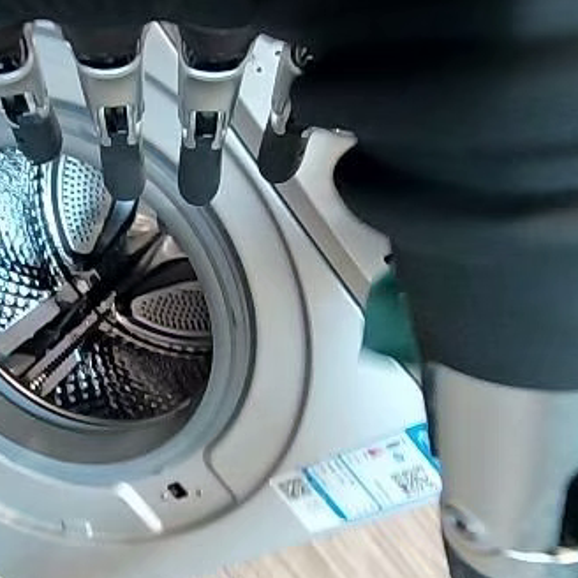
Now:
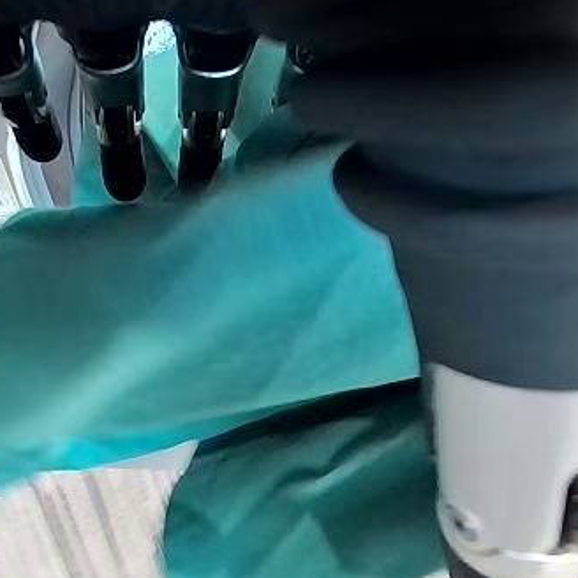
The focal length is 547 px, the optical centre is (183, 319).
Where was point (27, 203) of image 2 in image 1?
out of view
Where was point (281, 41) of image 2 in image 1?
on the gripper
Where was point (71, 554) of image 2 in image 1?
out of view
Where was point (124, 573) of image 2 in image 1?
out of view
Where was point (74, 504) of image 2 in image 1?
out of view
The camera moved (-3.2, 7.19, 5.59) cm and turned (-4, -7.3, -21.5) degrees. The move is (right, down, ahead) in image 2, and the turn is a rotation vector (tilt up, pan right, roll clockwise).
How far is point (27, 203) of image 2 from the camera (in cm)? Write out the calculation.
In image 1: out of view, so can't triangulate
Depth by eye ~ 47.3 cm
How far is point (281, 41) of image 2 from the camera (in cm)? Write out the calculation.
In image 1: it moves with the camera, so can't triangulate
Depth by eye ~ 6.7 cm
